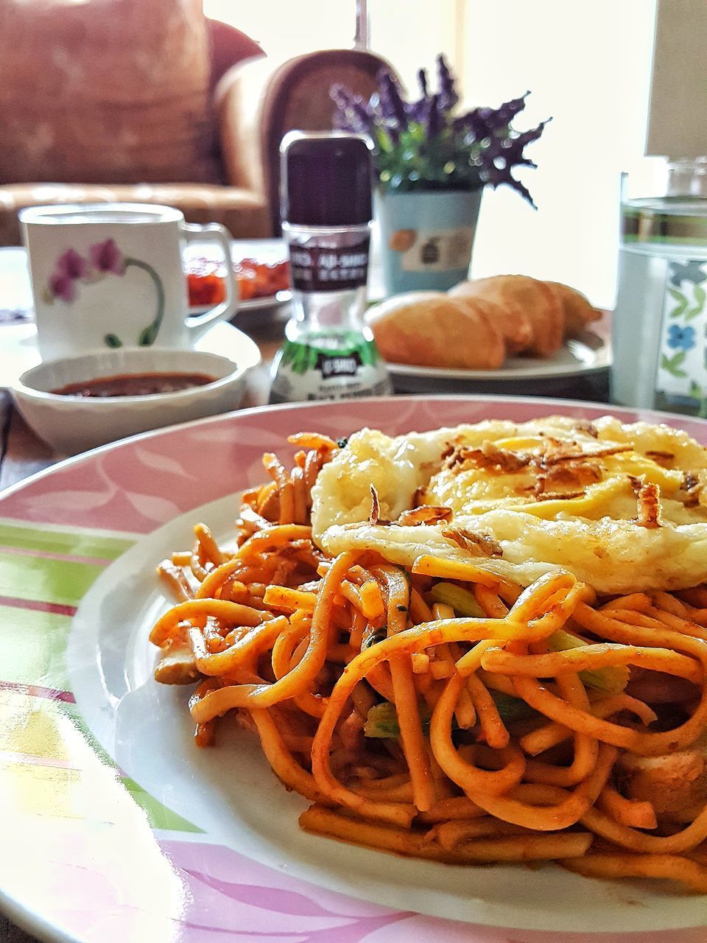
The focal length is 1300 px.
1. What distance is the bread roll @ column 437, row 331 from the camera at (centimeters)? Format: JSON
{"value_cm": 69.4}
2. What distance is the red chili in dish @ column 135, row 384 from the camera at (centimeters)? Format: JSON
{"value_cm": 64.2}
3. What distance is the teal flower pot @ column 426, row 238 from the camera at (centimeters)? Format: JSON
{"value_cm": 82.7}
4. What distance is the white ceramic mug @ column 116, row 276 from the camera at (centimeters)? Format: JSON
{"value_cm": 66.1}
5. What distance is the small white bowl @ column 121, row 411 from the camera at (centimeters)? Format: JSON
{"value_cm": 59.4}
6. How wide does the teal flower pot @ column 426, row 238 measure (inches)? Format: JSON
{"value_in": 3.2}
